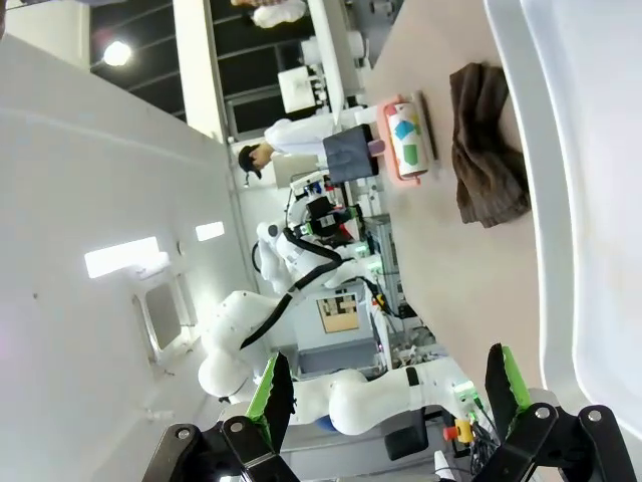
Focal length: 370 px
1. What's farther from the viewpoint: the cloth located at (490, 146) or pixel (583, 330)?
cloth located at (490, 146)
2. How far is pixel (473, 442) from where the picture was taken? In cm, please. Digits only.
77.7
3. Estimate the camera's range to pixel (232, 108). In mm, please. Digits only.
5042
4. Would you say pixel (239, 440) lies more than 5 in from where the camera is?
no
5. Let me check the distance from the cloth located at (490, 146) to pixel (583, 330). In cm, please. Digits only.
18.3
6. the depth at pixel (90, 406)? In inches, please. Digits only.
68.4
